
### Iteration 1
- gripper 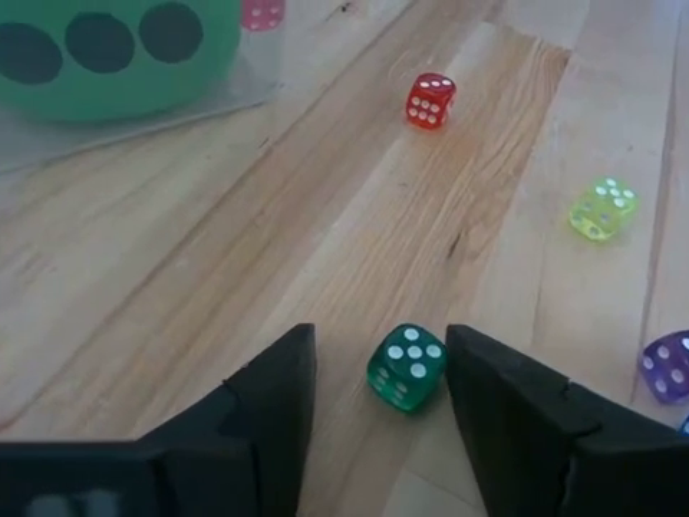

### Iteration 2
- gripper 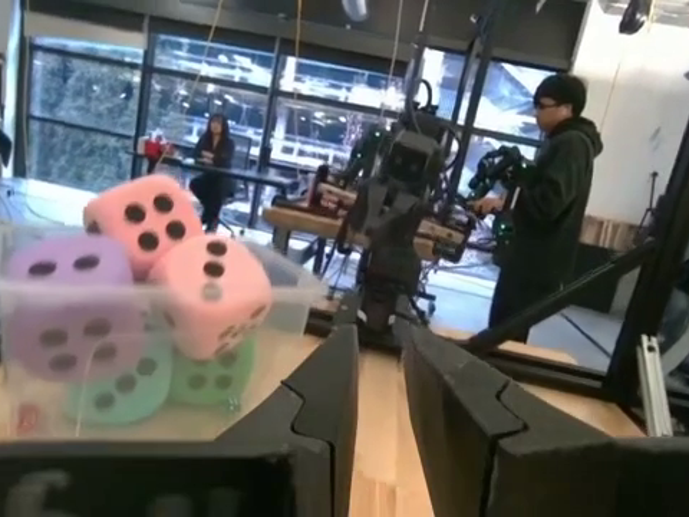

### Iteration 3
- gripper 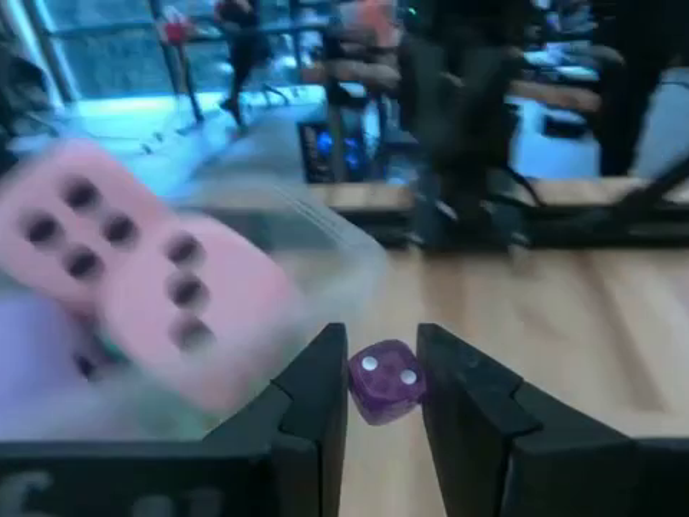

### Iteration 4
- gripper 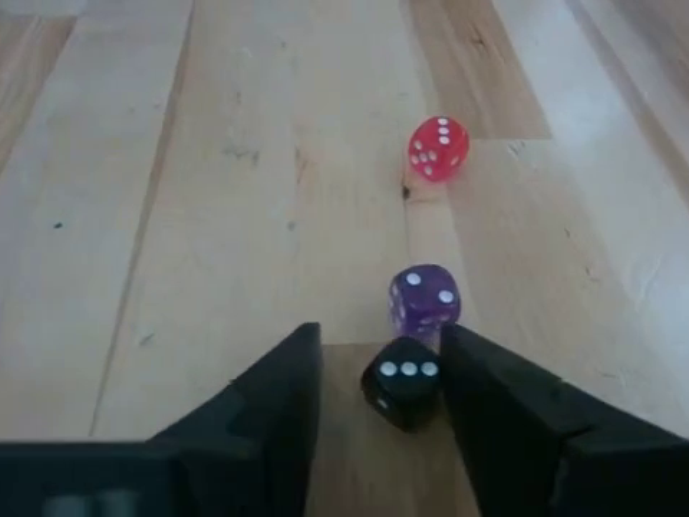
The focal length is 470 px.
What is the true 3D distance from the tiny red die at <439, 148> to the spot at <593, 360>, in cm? 7.1
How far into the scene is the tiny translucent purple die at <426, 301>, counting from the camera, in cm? 10.7
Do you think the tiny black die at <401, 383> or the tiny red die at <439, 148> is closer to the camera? tiny black die
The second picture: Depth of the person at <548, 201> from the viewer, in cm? 172.0
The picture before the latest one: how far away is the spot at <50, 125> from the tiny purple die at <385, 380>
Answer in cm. 549.4
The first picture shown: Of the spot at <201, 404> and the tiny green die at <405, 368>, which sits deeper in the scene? tiny green die at <405, 368>
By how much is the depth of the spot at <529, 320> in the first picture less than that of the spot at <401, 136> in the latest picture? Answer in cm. 3.4
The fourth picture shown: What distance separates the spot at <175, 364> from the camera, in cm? 10.8
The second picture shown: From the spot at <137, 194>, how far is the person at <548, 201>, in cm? 162.2
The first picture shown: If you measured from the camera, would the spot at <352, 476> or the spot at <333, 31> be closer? spot at <352, 476>
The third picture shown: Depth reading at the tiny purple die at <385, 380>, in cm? 9.4
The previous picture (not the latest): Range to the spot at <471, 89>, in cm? 27.2
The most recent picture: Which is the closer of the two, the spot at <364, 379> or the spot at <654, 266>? spot at <364, 379>
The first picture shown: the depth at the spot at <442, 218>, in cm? 14.1
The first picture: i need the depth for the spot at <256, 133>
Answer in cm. 15.7
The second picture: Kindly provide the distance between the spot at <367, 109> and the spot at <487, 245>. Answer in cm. 276.6
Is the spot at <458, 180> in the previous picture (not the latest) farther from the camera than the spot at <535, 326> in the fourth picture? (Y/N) Y
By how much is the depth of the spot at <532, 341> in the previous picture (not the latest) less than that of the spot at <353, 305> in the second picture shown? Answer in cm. 37.8
